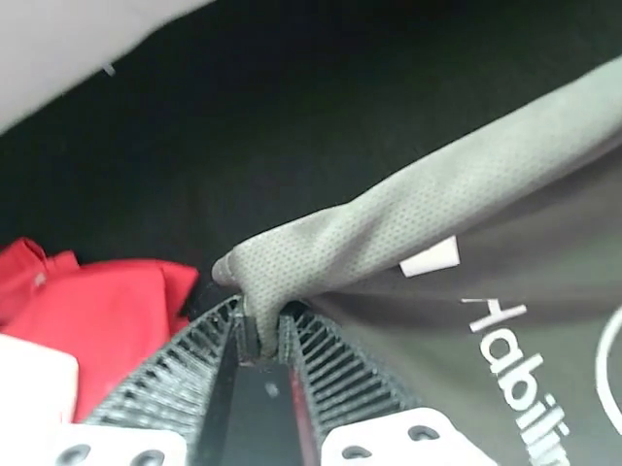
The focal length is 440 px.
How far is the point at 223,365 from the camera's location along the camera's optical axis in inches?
3.93

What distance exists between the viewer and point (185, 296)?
0.947 feet

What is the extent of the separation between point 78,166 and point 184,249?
135mm

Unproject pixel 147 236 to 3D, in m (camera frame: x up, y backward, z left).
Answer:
(-0.007, -0.339, 0.116)

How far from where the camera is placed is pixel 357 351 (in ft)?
0.321

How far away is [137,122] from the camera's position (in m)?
0.354

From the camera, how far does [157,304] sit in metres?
0.267

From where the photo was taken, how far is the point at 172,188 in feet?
1.099

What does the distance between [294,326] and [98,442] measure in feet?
0.178

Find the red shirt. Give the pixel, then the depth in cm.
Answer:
(106, 302), 27.6 cm

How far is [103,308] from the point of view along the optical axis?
10.85 inches

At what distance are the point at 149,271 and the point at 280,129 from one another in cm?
12.8

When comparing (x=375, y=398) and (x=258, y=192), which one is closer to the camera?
(x=375, y=398)

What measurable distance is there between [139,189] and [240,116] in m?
0.100

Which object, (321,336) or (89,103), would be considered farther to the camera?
(89,103)

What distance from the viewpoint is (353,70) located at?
11.10 inches

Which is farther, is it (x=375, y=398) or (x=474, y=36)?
(x=474, y=36)

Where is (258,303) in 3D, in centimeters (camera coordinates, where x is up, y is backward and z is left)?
(-2.1, -12.2, 1.1)
